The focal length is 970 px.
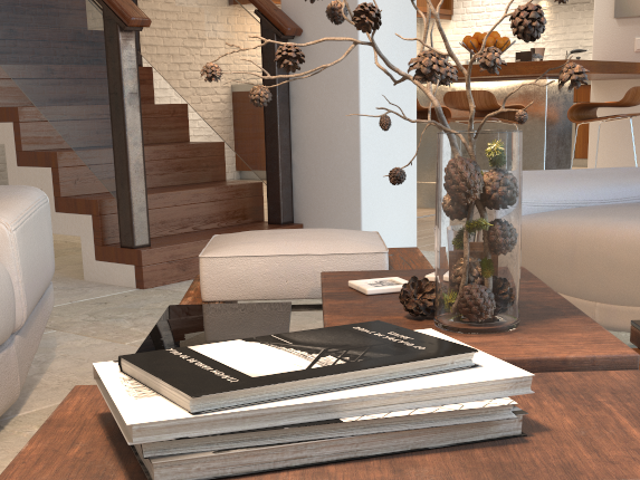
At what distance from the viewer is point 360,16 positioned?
4.45ft

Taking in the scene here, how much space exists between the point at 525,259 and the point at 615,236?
0.28 m

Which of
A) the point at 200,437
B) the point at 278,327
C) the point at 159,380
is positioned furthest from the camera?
the point at 278,327

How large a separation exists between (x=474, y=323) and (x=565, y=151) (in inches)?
206

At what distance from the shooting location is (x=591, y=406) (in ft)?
3.33

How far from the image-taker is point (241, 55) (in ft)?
15.5

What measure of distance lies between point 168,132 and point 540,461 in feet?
14.1

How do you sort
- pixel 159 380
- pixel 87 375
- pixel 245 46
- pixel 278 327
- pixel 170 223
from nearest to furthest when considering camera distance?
1. pixel 159 380
2. pixel 278 327
3. pixel 87 375
4. pixel 170 223
5. pixel 245 46

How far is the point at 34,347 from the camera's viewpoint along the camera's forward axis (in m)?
2.40

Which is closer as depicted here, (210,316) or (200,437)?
(200,437)

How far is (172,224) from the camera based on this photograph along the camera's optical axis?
4.37 meters

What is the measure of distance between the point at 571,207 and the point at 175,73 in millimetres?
2854

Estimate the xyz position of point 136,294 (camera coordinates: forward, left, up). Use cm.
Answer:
(384, 72, -22)

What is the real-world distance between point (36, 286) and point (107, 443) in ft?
4.97

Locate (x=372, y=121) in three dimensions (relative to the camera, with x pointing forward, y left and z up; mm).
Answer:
(4463, -236, 527)

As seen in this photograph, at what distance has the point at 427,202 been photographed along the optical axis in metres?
6.72

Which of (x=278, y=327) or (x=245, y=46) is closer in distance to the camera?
(x=278, y=327)

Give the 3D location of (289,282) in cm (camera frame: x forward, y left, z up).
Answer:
(207, 6, -9)

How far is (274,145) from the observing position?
15.1ft

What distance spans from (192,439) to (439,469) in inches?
8.7

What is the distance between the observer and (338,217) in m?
4.53

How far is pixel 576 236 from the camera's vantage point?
7.52ft
